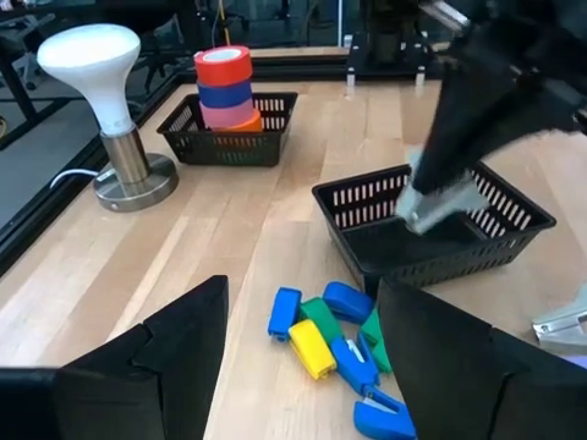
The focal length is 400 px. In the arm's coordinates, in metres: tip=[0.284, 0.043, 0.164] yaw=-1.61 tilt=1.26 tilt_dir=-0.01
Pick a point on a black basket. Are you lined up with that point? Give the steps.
Black basket: at (203, 147)
Spot straight below the gripper: below the picture
Offset right in the picture ≈ -0.099 m
Offset up in the picture ≈ 0.365 m
Picture right, in the arm's axes = (cos(yaw), sin(yaw)) = (cos(-1.61), sin(-1.61)) = (-0.039, -0.999)
Picture up, in the arm's axes = (-sin(yaw), cos(yaw)) = (0.999, -0.039)
Move = offset right × picture right + offset up × picture up = -0.099 × (-0.039, -0.999) + 0.365 × (0.999, -0.039) = (0.368, 0.085) m
Target = tip + move = (0.284, 0.043) + (0.368, 0.085) = (0.652, 0.128) m
Length of the move = √(0.368² + 0.085²) = 0.378 m
Lined up (within 0.02 m)? 0.378 ≥ 0.02, so no
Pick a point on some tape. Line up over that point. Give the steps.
Tape: at (221, 62)
Spot straight below the gripper: below the picture
Offset right in the picture ≈ -0.063 m
Offset up in the picture ≈ 0.370 m
Picture right, in the arm's axes = (cos(yaw), sin(yaw)) = (cos(-1.61), sin(-1.61)) = (-0.039, -0.999)
Picture up, in the arm's axes = (-sin(yaw), cos(yaw)) = (0.999, -0.039)
Move = offset right × picture right + offset up × picture up = -0.063 × (-0.039, -0.999) + 0.370 × (0.999, -0.039) = (0.372, 0.049) m
Target = tip + move = (0.284, 0.043) + (0.372, 0.049) = (0.656, 0.092) m
Length of the move = √(0.372² + 0.049²) = 0.375 m
Lined up before moving (within 0.02 m)? 0.375 ≥ 0.02, so no
